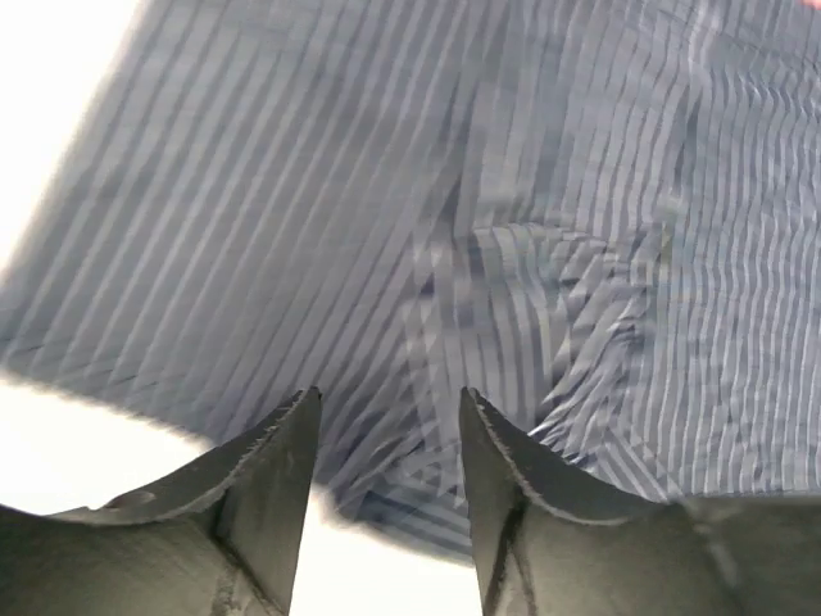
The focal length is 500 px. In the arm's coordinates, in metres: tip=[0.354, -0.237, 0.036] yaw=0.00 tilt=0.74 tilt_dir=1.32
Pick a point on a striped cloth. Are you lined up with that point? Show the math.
Striped cloth: pixel (543, 204)
Going straight down, the gripper lands at: (377, 372)
Gap right in the image ≈ 0.061 m
Gap up in the image ≈ 0.059 m
Image right, in the arm's axes = (cos(yaw), sin(yaw)) = (cos(0.00), sin(0.00)) = (1.000, 0.000)
Image up, in the arm's axes = (-sin(yaw), cos(yaw)) = (0.000, 1.000)
Move = gap right × image right + gap up × image up = 0.061 × (1.000, 0.000) + 0.059 × (0.000, 1.000) = (0.061, 0.059) m
Goal = tip + move = (0.354, -0.237) + (0.061, 0.059) = (0.415, -0.178) m
Length of the move = √(0.061² + 0.059²) = 0.085 m
Lined up (within 0.02 m)? 0.085 ≥ 0.02, so no
